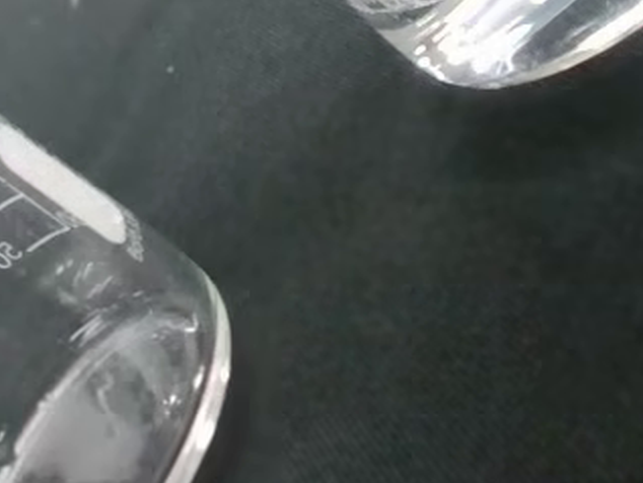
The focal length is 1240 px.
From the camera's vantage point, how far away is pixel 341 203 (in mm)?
167

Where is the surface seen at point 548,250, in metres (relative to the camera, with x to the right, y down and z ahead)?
(0.024, 0.001, 0.130)

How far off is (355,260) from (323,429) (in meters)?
0.03

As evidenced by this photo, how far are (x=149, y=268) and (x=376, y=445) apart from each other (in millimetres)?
45

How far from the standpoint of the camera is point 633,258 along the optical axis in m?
0.12

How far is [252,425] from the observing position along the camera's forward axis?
0.15 meters

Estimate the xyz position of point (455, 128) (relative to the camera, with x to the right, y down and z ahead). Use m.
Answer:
(0.017, -0.014, 0.158)

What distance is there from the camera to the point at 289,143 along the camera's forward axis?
0.19 meters

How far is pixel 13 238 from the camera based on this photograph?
0.15 meters

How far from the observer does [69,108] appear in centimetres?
29.2

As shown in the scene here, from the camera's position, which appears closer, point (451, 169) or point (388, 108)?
point (451, 169)

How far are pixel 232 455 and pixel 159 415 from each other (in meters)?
0.01

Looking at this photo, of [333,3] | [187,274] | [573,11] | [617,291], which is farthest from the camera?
[333,3]

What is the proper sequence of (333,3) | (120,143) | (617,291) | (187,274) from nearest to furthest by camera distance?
(617,291) < (187,274) < (333,3) < (120,143)

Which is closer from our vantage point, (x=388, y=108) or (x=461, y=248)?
(x=461, y=248)

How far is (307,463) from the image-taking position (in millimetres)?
138

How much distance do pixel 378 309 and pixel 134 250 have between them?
35mm

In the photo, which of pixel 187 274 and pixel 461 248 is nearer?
pixel 461 248

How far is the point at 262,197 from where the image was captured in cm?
18.6

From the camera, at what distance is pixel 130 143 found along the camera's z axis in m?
0.24

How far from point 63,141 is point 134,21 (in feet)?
0.12

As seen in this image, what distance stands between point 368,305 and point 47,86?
19.3 centimetres

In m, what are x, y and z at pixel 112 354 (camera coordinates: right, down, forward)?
(-0.026, 0.014, 0.154)
